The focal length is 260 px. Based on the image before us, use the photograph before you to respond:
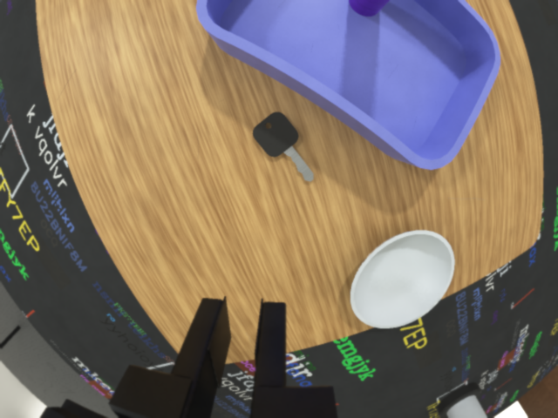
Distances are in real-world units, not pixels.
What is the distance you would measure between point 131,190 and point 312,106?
147mm

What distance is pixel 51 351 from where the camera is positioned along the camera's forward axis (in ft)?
3.842

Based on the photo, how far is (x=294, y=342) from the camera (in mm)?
224

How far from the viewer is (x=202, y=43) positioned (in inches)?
5.64

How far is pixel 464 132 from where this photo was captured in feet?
0.412

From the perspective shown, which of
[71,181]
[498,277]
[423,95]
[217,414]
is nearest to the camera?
[423,95]

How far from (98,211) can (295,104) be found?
7.07 inches

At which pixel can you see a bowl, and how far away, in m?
(402, 279), 0.197 m

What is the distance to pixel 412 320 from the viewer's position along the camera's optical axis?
0.191 m

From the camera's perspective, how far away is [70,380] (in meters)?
1.299

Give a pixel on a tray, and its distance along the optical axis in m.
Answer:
[371, 64], 0.145 m

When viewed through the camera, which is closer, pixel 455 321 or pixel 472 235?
pixel 472 235

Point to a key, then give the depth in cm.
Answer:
(281,140), 16.2 cm

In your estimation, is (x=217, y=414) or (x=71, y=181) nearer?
(x=71, y=181)

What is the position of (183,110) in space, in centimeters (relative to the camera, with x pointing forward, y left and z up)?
(15.8, 6.5, 6.8)

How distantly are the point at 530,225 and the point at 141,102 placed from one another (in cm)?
39.2

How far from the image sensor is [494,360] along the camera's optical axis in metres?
0.267

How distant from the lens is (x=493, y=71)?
111 mm

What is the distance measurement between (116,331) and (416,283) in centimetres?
31.6

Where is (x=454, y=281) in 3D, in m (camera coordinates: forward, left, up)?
(0.205, -0.174, -0.072)
